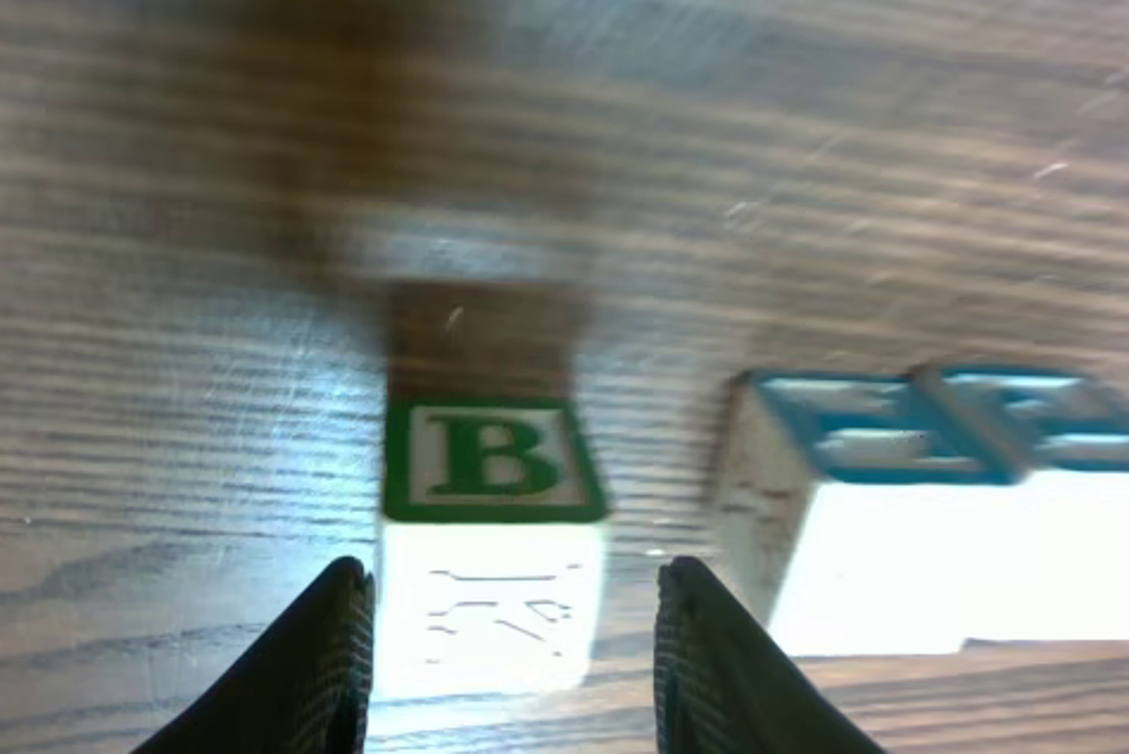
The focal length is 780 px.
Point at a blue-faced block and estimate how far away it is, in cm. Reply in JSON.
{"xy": [1127, 500], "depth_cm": 10.3}
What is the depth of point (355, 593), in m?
0.082
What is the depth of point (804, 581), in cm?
10.5
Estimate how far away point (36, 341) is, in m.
0.110
